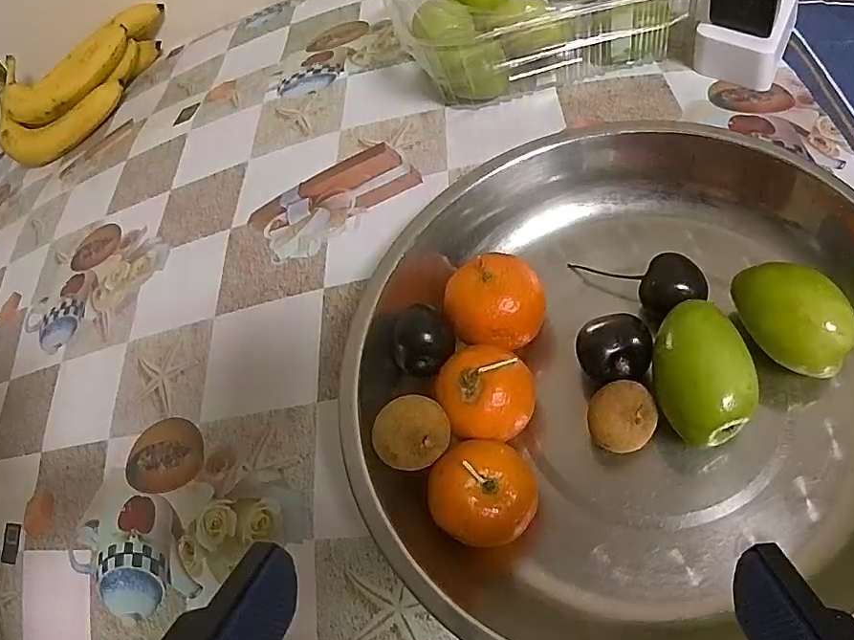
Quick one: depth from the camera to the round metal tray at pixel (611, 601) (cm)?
approx. 20 cm
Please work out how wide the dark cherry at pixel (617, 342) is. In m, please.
approx. 0.03 m
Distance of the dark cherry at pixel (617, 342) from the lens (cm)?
approx. 21 cm
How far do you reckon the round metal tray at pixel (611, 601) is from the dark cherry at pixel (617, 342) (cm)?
approx. 9 cm
